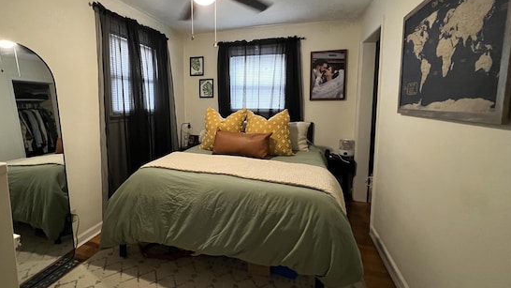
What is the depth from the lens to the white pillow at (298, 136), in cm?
306.3
